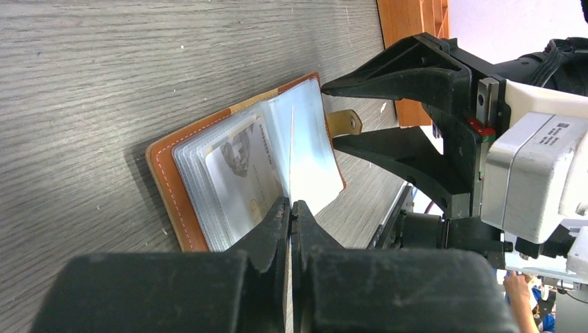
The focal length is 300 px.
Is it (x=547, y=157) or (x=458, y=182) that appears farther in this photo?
(x=458, y=182)

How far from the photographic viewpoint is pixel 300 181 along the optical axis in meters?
0.198

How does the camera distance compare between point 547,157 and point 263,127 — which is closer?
point 547,157

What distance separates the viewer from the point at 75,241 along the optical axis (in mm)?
105

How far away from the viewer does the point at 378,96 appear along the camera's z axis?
20.6cm

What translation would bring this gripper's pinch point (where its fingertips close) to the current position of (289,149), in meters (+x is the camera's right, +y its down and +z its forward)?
(0.000, -0.030, 0.038)

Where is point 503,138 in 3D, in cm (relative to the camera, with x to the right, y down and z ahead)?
(8.7, -1.3, 12.3)

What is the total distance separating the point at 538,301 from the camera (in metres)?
1.242

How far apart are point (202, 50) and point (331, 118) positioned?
0.429ft

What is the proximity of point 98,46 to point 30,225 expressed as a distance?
0.066 meters

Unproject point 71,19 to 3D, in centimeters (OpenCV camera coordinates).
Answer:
(-7.6, -5.1, 10.1)

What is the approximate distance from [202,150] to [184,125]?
0.84 inches

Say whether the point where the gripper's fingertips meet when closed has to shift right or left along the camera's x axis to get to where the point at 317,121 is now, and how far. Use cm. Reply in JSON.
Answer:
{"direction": "right", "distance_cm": 2.0}

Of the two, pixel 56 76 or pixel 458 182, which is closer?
pixel 56 76

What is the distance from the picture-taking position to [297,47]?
22.1cm

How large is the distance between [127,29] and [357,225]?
0.965 ft

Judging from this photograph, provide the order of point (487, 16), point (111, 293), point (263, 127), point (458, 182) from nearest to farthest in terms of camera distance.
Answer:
point (111, 293), point (263, 127), point (458, 182), point (487, 16)

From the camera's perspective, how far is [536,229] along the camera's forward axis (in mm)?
117

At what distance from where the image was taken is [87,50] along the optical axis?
0.105 m

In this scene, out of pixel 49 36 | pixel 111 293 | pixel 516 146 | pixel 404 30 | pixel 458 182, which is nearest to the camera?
pixel 111 293

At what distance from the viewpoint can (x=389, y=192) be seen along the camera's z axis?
45.8cm

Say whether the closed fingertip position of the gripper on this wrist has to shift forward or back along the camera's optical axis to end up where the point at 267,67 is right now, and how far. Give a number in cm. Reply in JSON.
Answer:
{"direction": "forward", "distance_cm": 4.2}

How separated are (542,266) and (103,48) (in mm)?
494

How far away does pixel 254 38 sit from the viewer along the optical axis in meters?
0.180

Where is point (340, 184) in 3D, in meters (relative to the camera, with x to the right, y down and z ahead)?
(0.038, 0.013, 0.249)

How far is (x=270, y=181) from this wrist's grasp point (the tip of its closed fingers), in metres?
0.028

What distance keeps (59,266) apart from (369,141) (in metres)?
0.211
